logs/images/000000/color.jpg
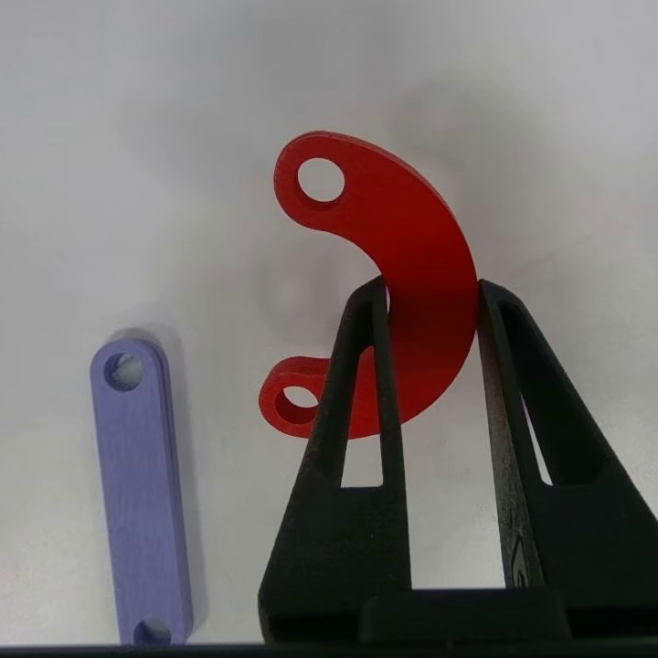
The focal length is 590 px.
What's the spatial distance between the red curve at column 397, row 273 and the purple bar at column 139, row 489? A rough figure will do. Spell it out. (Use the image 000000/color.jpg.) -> Ninety-three millimetres
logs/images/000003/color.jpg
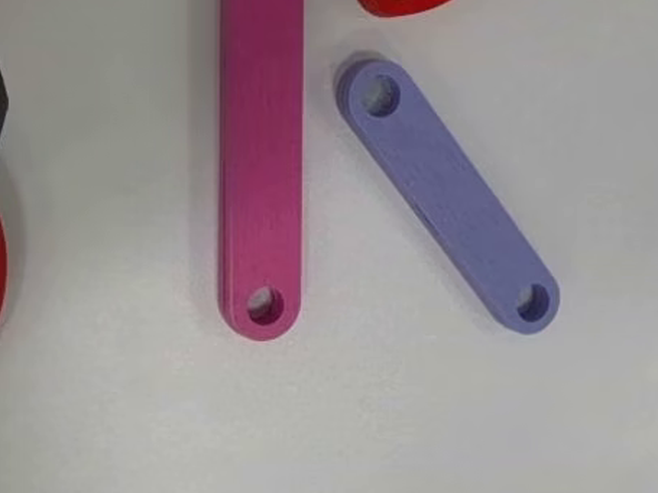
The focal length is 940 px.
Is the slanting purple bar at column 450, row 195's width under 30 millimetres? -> Yes
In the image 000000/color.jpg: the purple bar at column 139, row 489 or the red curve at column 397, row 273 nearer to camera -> The red curve
